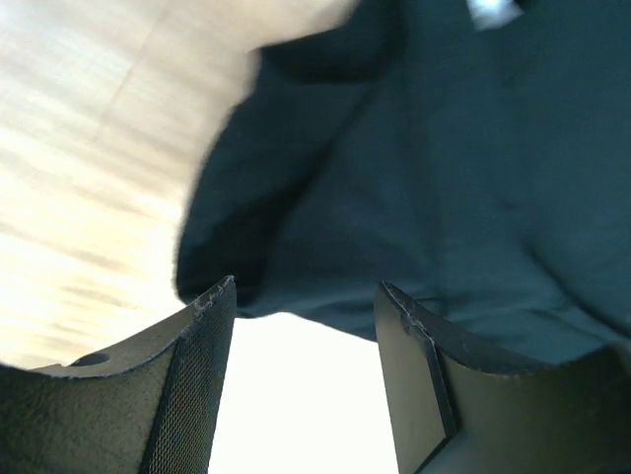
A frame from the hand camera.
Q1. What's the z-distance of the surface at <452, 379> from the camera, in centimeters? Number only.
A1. 7.1

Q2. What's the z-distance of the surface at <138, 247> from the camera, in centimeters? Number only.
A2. 18.6

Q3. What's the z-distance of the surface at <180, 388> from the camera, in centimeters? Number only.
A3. 8.4

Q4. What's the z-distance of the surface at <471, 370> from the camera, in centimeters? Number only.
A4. 6.4

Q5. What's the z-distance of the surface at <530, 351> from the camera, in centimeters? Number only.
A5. 27.9

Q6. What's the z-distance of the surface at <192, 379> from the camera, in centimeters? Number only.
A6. 9.3

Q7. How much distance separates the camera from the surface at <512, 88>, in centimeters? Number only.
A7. 17.1

